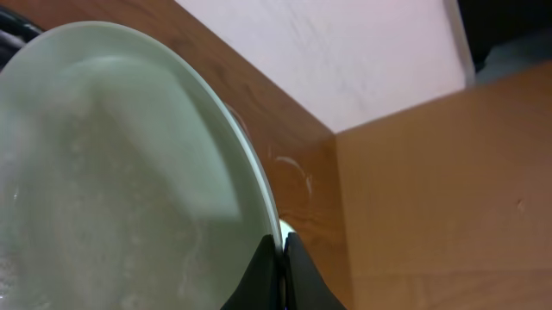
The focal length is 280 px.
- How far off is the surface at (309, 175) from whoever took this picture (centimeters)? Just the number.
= 66.7
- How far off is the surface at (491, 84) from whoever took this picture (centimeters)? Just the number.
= 64.7
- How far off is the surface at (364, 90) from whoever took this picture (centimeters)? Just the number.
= 68.9
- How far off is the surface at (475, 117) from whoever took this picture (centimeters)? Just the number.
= 64.3
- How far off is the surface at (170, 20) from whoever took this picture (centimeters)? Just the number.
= 45.9
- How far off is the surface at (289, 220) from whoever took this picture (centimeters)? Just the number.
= 55.0
